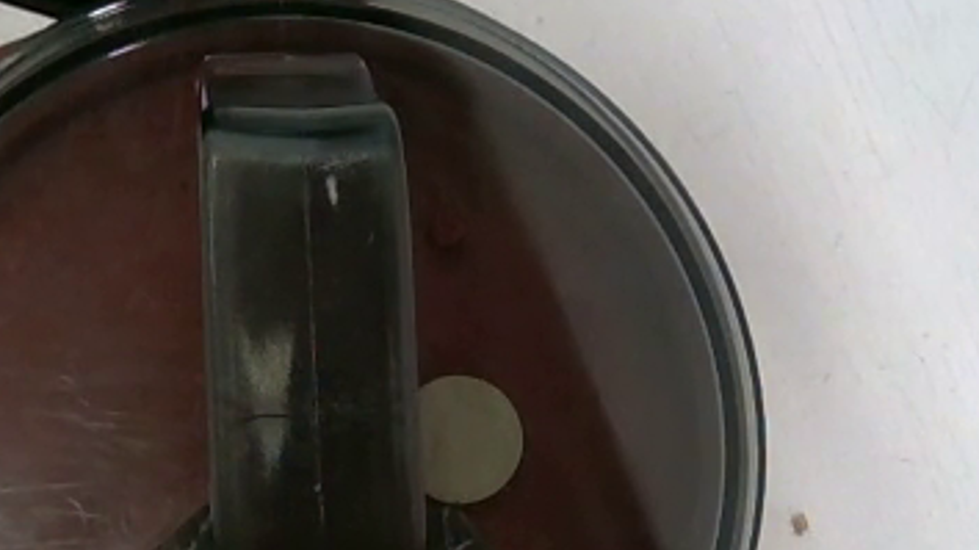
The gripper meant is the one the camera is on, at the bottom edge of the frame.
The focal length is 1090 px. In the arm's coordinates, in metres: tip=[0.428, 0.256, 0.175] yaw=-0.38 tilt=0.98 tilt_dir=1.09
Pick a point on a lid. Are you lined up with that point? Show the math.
Lid: pixel (1, 421)
Where the gripper would land if it went straight down: (333, 531)
Offset right in the image: about -0.047 m
Offset up in the image: about 0.016 m
Image right, in the arm's axes = (cos(yaw), sin(yaw)) = (cos(-0.38), sin(-0.38)) = (0.929, -0.371)
Image up, in the arm's axes = (-sin(yaw), cos(yaw)) = (0.371, 0.929)
Move = offset right * image right + offset up * image up = -0.047 * (0.929, -0.371) + 0.016 * (0.371, 0.929) = (-0.038, 0.032) m
New position = tip + move = (0.428, 0.256) + (-0.038, 0.032) = (0.390, 0.288) m
Distance to move = sqrt((-0.038)^2 + 0.032^2) = 0.050 m
Lined up (within 0.02 m)? 0.050 >= 0.02, so no
